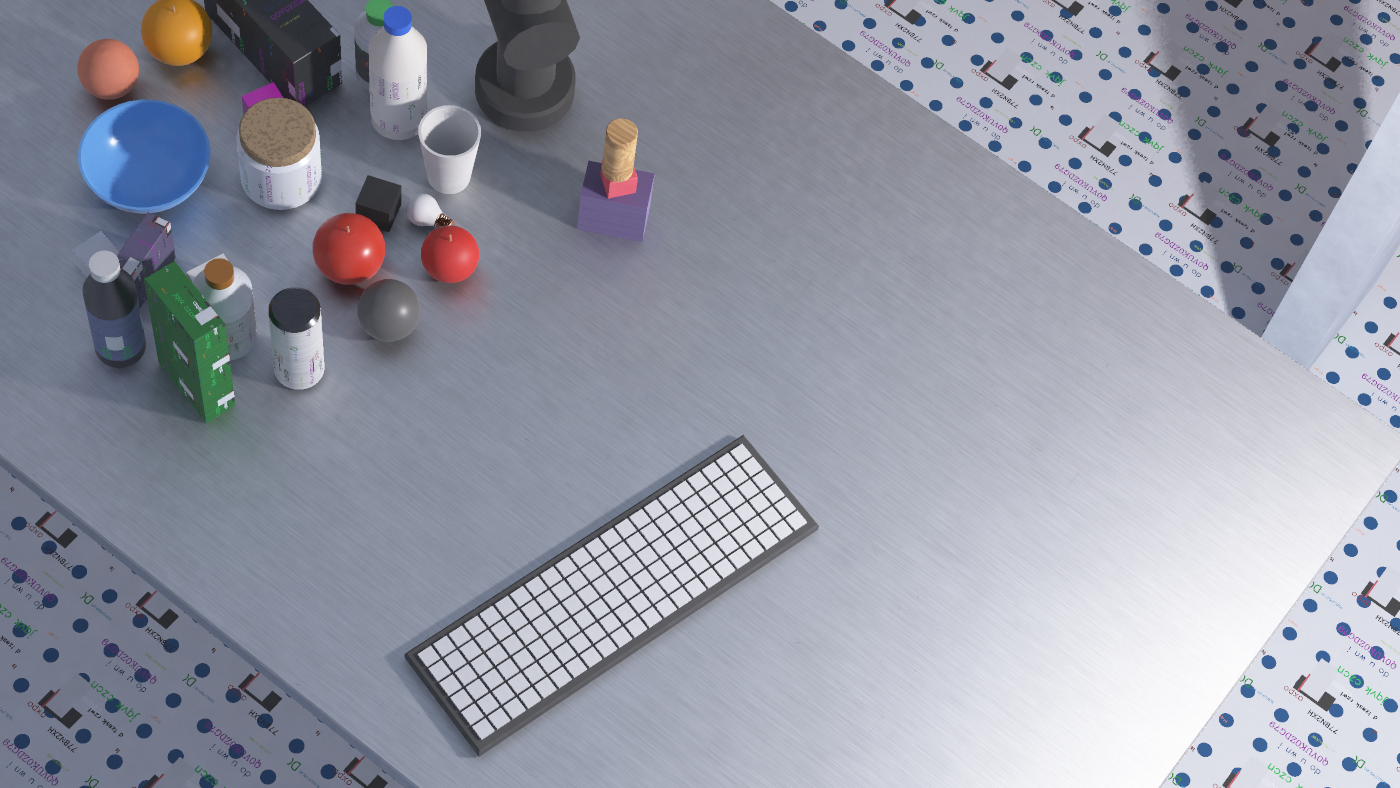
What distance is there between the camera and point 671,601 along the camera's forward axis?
2.80 meters

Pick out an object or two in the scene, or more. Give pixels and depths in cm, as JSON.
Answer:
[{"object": "cup", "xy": [449, 147], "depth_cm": 301.9}]

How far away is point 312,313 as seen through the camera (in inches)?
109.48

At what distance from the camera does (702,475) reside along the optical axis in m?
2.87

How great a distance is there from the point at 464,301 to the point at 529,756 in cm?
52.4

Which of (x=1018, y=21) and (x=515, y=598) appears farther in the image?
(x=1018, y=21)

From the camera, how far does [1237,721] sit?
3831 mm

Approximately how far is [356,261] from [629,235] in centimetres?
30.8

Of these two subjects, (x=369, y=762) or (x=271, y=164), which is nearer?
(x=271, y=164)

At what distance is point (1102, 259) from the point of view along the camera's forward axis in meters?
3.06

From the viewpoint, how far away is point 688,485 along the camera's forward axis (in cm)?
286.0

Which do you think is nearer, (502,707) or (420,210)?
(502,707)

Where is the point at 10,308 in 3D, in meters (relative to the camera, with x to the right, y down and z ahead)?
(-0.733, -0.091, 2.903)

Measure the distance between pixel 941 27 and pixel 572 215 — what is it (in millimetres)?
1472

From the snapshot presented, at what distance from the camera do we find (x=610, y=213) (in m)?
2.97

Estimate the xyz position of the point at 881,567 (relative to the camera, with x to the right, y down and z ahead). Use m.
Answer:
(0.190, 0.181, 2.855)

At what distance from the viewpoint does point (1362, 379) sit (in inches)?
161.76

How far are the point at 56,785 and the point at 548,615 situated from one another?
114.3 cm
